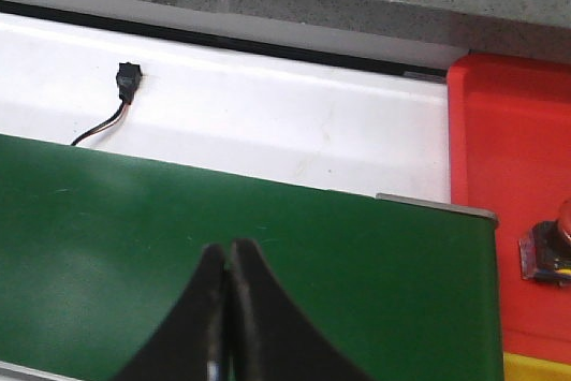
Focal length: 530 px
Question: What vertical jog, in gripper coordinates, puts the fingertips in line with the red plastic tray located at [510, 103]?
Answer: Down 2.6 inches.

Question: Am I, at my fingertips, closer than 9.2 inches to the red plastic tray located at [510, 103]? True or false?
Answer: False.

